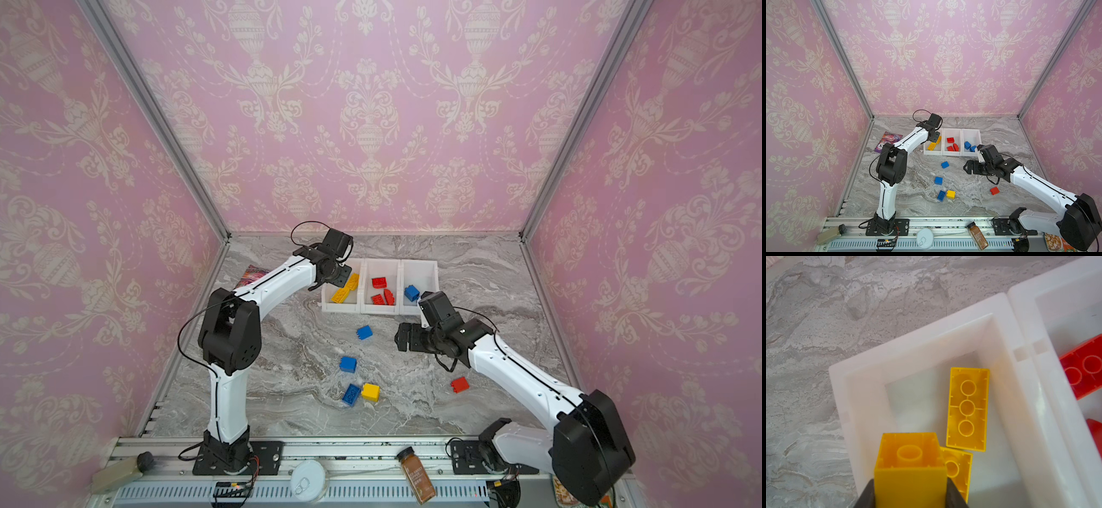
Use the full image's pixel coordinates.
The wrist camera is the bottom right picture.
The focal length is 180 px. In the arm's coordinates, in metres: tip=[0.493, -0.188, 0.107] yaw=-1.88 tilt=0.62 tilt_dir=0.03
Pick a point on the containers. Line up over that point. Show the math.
Containers: at (923, 342)
Spot straight below the gripper: (909, 488)
Offset right in the image ≈ 0.006 m
Offset up in the image ≈ 0.076 m
Image right, in the arm's axes = (cos(yaw), sin(yaw)) = (cos(-1.88), sin(-1.88)) = (-0.304, -0.953)
Image up, in the arm's axes = (-sin(yaw), cos(yaw)) = (0.953, -0.304)
Move = offset right * image right + offset up * image up = 0.006 * (-0.304, -0.953) + 0.076 * (0.953, -0.304) = (0.071, -0.029) m
Target = tip + move = (0.493, -0.188) + (0.071, -0.029) = (0.564, -0.217) m
Length of the move = sqrt(0.071^2 + (-0.029)^2) = 0.077 m
Lined up before moving (within 0.02 m)? 0.077 >= 0.02, so no
